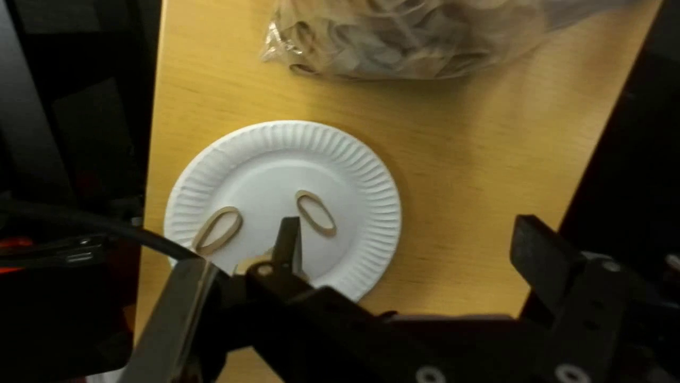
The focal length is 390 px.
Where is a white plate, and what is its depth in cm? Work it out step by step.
Location: (279, 157)
Edges: (179, 177), (401, 226)
Apparent size = √((401 - 179)² + (226 - 177)²) = 227 px
Real size ≈ 21.8 cm
Depth = focal length · real size / apparent size = 390 · 21.8 / 227 = 37.5 cm
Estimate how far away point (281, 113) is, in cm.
34.5
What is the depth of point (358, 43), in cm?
22.6
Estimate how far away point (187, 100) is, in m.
0.324
